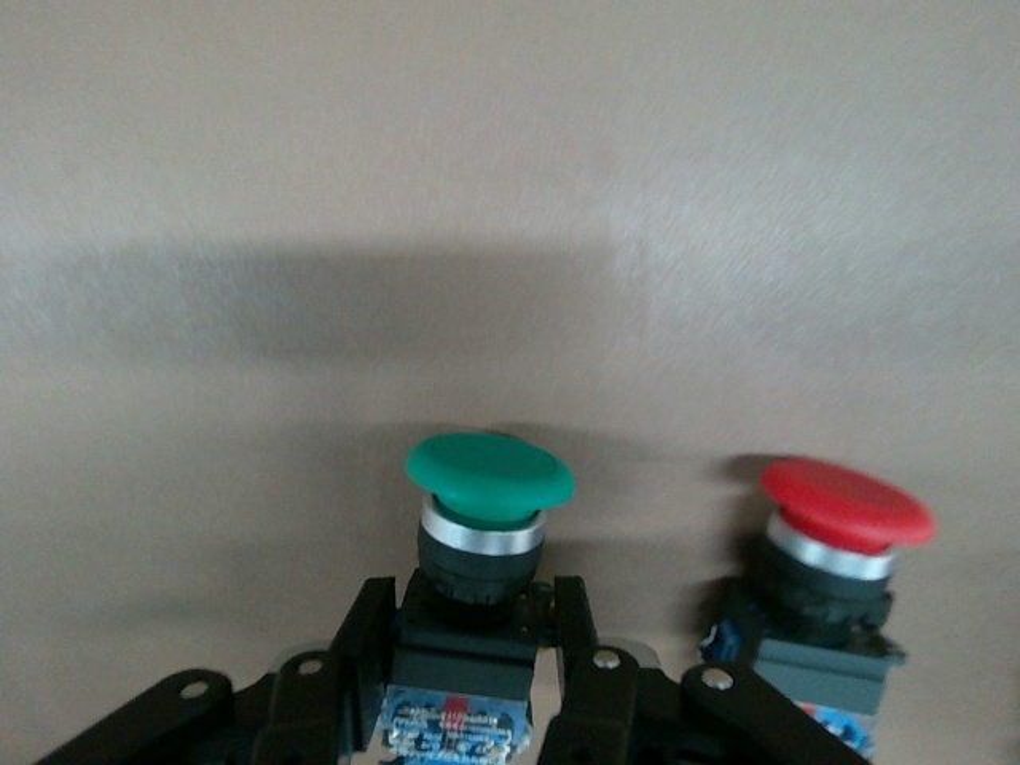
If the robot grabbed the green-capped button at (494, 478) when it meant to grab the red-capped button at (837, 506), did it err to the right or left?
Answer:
Left
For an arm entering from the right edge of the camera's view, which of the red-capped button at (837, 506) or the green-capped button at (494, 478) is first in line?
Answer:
The red-capped button
